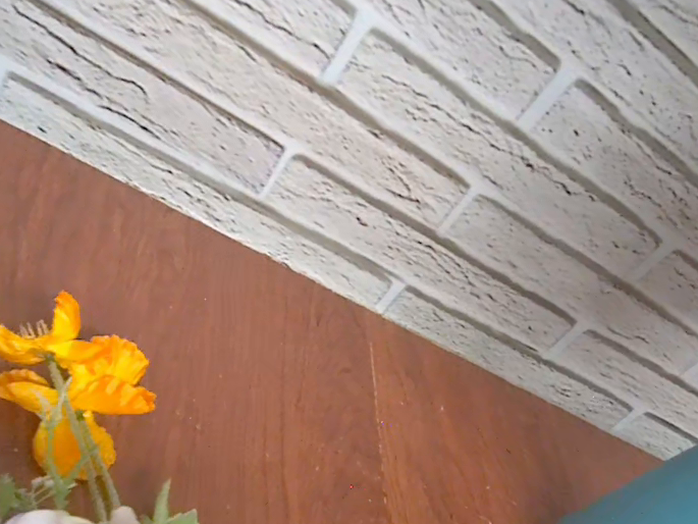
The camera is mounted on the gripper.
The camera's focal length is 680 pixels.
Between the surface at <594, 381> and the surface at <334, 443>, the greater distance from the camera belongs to the surface at <594, 381>.
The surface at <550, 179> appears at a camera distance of 21.3 inches.
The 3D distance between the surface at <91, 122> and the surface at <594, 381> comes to 19.6 inches.
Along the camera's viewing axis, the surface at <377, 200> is 21.1 inches out.
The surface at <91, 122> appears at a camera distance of 18.9 inches.
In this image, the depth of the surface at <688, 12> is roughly 18.8 inches.
